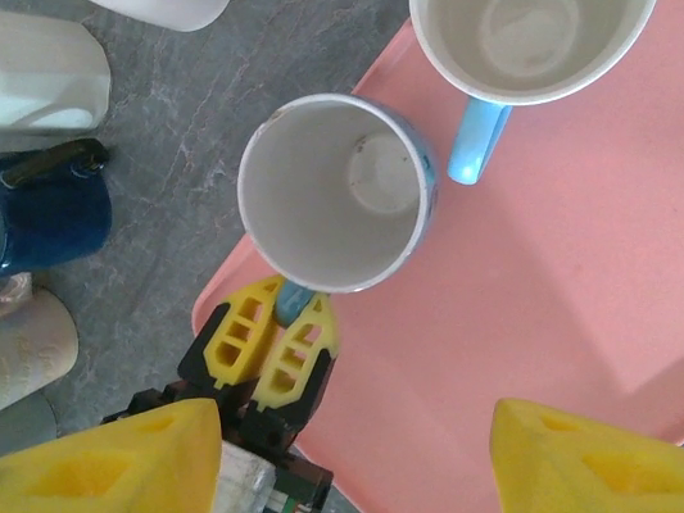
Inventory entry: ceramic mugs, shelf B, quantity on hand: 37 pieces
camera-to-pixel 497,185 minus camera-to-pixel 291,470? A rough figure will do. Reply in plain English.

It's 76 mm deeper.

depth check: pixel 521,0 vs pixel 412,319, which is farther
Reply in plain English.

I'd go with pixel 412,319.

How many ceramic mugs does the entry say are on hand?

37 pieces

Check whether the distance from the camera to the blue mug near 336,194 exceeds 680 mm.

No.

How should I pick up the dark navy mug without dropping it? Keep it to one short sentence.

Hold it firmly by its handle and lift it slowly so it doesn't knock its neighbours.

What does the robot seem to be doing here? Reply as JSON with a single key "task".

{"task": "moving mugs onto or off a pink tray"}

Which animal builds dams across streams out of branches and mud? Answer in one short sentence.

Beavers build dams out of branches and mud.

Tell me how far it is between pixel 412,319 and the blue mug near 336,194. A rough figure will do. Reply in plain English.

Around 99 mm, point to point.

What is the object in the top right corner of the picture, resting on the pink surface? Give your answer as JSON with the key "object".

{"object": "mug"}

